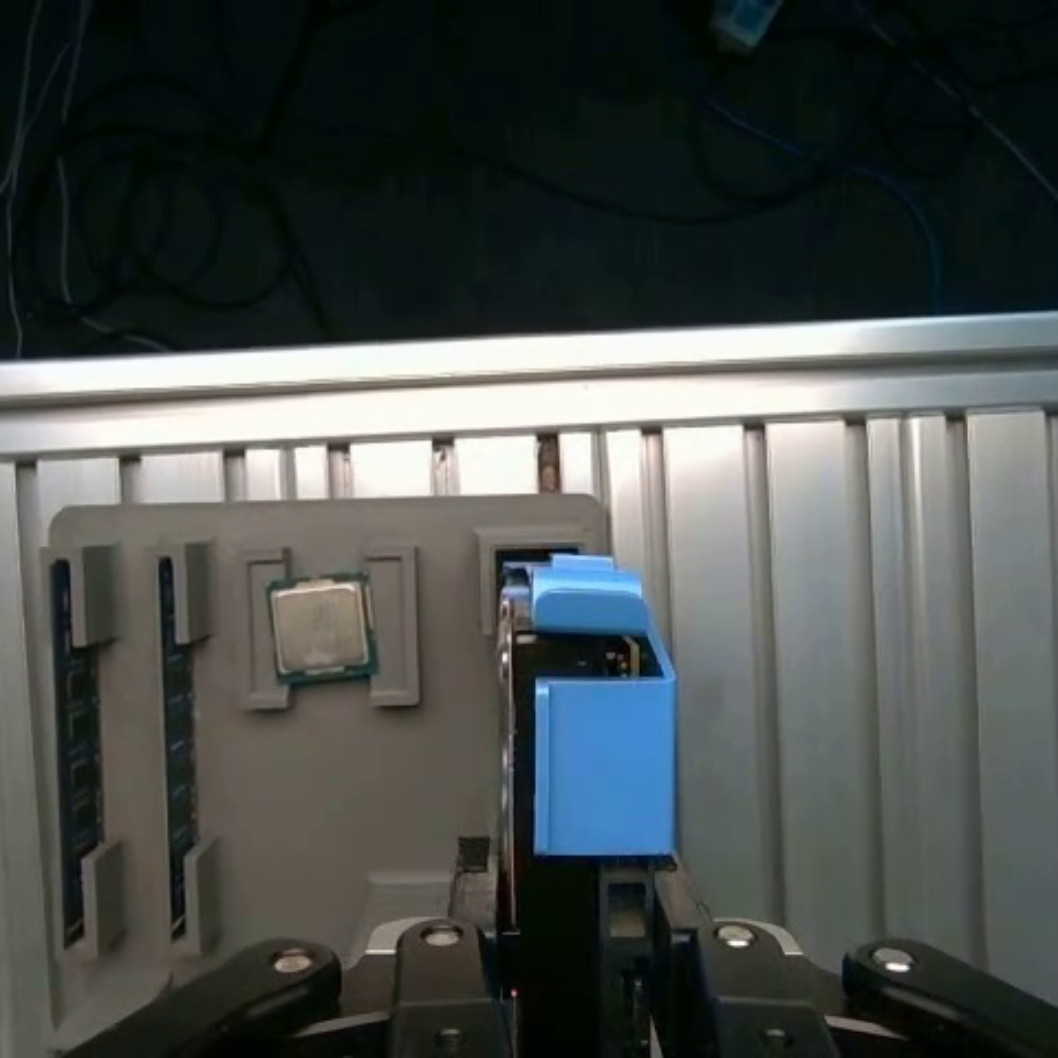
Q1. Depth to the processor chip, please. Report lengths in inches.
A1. 12.3

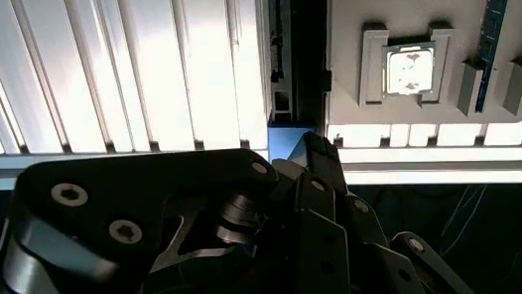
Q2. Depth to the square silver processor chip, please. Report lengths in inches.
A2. 11.0

